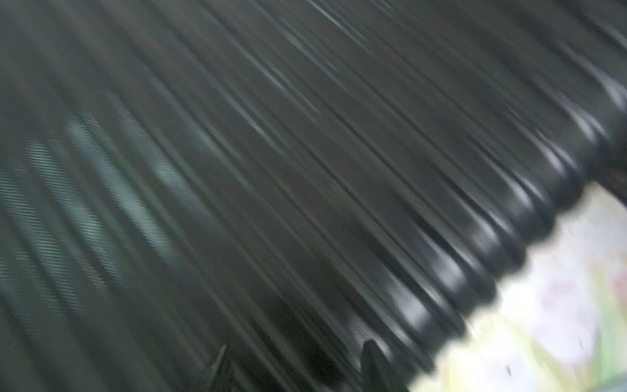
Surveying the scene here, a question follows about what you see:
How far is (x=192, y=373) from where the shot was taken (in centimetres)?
16.7

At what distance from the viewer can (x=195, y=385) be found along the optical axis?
7.2cm

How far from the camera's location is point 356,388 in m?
0.164

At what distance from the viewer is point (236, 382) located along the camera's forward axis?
6.56 inches
